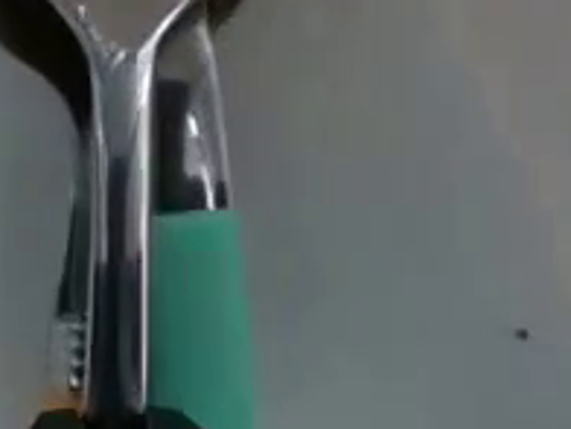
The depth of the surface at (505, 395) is 0.145 m.
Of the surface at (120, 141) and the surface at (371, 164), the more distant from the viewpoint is the surface at (371, 164).
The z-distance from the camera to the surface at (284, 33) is 0.128 m.
